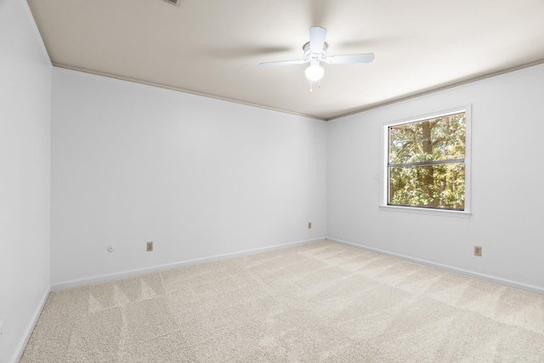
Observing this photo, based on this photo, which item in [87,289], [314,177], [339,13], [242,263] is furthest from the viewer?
[314,177]

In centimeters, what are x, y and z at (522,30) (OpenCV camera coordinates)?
(199, -120, 205)

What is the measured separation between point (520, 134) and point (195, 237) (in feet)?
13.1

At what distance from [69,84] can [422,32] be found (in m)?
3.45

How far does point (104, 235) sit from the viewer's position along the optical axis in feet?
9.74

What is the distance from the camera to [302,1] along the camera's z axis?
1.74 meters

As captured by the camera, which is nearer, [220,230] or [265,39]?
[265,39]

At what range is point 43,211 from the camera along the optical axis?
2.43 meters

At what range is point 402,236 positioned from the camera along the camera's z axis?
3.81m

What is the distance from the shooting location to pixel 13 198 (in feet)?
5.40

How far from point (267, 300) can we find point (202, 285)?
80 cm

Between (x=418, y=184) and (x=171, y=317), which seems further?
(x=418, y=184)

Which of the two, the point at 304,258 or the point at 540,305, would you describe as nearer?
the point at 540,305

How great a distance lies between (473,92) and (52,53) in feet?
14.9

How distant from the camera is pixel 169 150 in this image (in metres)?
3.37

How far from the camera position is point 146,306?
2.37m

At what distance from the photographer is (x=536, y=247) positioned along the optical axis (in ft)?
8.67

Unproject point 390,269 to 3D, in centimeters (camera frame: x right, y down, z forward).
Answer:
(156, 115, 340)

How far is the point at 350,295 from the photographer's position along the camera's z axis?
2631 millimetres

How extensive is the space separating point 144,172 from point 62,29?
5.21 ft

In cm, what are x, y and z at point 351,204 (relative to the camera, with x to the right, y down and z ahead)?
(140, 40, 456)

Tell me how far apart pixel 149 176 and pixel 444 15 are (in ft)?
10.9

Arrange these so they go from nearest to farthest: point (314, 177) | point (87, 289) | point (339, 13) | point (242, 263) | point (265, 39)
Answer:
point (339, 13)
point (265, 39)
point (87, 289)
point (242, 263)
point (314, 177)
